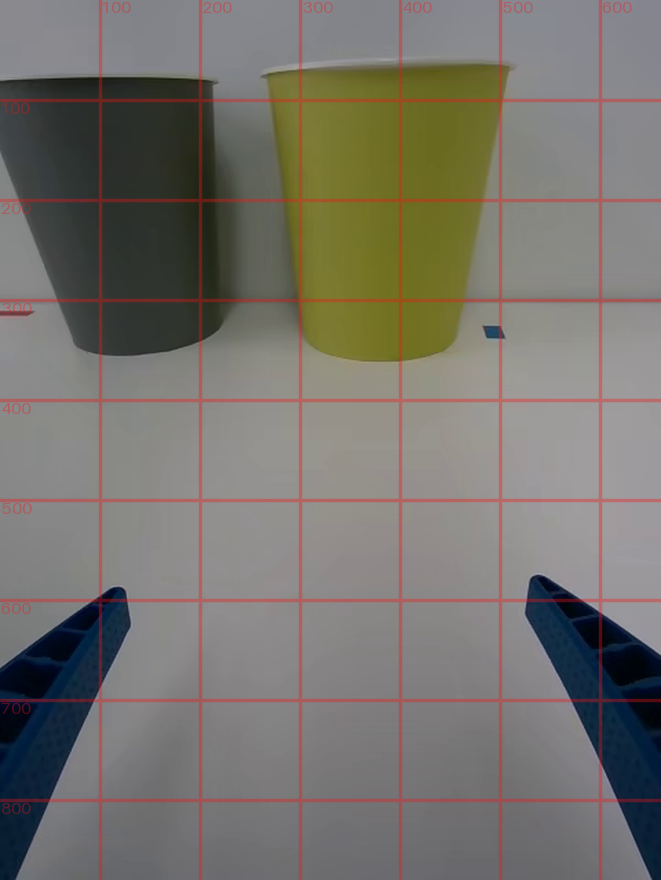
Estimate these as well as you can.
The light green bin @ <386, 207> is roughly seventeen centimetres across.
